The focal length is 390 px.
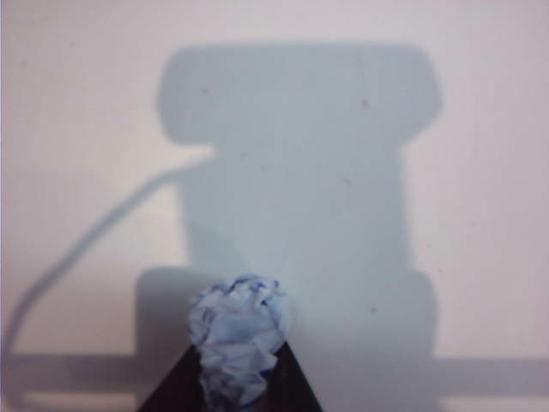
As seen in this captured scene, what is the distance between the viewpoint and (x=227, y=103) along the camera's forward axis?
11.9cm

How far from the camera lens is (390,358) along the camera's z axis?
0.418ft

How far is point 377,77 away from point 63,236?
10.9 cm

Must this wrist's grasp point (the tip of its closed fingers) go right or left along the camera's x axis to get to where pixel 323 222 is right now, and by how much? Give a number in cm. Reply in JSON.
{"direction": "right", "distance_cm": 2.3}

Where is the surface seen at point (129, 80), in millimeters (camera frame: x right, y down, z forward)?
(-45, -37, 118)

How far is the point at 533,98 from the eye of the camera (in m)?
0.119

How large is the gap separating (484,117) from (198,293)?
10.4 cm

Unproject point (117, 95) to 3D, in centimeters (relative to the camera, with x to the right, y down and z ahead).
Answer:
(-4.9, -3.3, 11.8)

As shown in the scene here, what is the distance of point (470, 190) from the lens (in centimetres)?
12.2

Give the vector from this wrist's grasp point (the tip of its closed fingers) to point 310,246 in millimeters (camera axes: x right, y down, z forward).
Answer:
(19, -24, 28)

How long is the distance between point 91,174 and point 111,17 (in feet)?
0.154

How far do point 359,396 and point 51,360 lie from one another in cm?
10.1

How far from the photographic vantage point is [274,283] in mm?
122

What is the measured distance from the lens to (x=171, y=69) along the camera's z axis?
117 millimetres

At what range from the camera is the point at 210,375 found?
0.090 m

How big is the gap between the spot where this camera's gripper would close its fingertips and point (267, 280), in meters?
0.028

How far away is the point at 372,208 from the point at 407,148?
0.021 m

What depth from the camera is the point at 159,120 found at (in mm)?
119

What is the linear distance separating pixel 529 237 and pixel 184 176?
0.110 meters

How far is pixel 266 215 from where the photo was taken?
12.2cm

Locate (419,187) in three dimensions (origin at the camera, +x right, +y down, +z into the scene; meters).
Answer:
(0.043, -0.005, 0.121)

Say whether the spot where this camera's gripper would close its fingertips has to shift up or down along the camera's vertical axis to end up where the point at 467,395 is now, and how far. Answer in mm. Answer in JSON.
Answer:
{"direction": "down", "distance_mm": 26}
